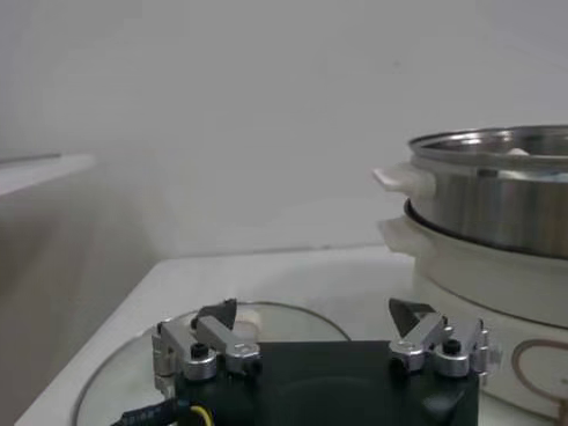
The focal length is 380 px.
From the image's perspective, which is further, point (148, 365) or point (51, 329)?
point (51, 329)

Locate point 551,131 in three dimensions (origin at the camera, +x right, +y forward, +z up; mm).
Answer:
(332, 459, 101)

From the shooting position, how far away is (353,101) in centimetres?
65.2

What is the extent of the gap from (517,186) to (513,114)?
18.81 inches

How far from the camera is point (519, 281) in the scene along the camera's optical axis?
0.928 ft

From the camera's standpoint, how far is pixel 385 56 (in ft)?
2.069

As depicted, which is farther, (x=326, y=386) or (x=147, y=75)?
(x=147, y=75)

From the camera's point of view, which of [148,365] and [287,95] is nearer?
[148,365]

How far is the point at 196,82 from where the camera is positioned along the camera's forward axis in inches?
25.58

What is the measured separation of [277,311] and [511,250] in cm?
30.3

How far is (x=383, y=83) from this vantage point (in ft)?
2.110

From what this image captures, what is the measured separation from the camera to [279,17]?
618mm

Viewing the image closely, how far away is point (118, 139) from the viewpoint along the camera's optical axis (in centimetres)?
67.9

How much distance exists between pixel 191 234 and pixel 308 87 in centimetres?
34.3

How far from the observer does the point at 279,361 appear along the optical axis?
6.38 inches

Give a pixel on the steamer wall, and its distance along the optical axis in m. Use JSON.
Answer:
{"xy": [545, 207], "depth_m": 0.258}

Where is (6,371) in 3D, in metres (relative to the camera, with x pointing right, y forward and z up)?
(-0.592, 0.815, -0.336)

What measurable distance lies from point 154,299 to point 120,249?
0.682 ft
